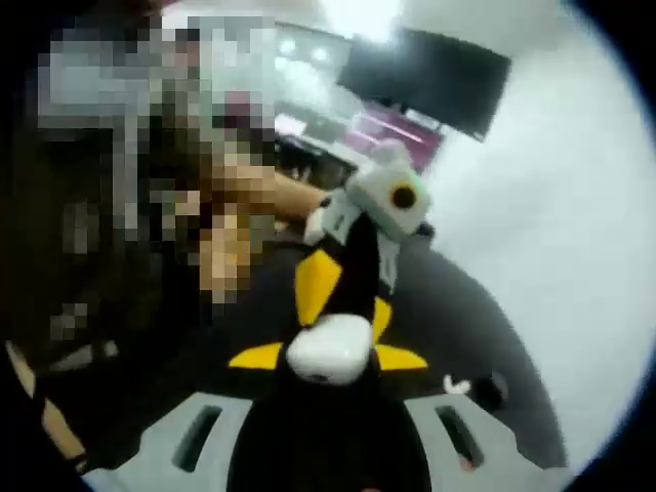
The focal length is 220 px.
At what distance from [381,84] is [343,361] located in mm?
870

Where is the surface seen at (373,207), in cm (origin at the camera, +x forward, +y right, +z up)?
(19.4, 4.1, 3.7)

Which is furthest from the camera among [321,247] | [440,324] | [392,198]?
[440,324]

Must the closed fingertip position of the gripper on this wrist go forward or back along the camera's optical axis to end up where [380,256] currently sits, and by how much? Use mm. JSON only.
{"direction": "forward", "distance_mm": 65}

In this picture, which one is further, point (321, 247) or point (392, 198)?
point (392, 198)

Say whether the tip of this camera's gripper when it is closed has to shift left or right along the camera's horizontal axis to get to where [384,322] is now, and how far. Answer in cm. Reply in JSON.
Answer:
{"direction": "right", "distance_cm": 3.1}

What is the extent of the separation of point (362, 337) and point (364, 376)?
2.3 centimetres

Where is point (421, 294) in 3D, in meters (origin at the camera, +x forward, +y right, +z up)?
(0.302, 0.141, -0.071)

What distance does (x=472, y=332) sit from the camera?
27.5cm

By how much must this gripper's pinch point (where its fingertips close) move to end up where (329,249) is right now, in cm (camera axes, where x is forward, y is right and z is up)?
(2.5, -1.0, 5.4)

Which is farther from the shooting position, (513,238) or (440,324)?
(513,238)

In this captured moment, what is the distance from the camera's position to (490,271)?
0.664 meters

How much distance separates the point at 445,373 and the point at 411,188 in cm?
18.3

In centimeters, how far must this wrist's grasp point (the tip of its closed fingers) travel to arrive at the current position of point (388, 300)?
5.8

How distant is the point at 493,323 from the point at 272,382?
1.720 ft

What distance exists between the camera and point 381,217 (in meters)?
0.199

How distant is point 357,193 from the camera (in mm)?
191

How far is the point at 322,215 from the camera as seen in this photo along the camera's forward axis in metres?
0.167

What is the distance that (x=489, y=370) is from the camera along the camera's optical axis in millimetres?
201

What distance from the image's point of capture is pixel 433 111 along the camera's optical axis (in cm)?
53.1

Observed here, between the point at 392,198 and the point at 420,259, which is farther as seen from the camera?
the point at 420,259

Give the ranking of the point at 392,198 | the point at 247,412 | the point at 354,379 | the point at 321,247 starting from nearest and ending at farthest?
the point at 247,412 → the point at 354,379 → the point at 321,247 → the point at 392,198

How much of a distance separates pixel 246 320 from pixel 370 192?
143 millimetres

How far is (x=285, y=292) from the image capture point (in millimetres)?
173

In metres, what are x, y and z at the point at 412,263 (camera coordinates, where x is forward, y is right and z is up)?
(0.411, 0.168, -0.032)

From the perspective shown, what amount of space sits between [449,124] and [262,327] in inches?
27.72

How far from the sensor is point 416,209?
0.187 metres
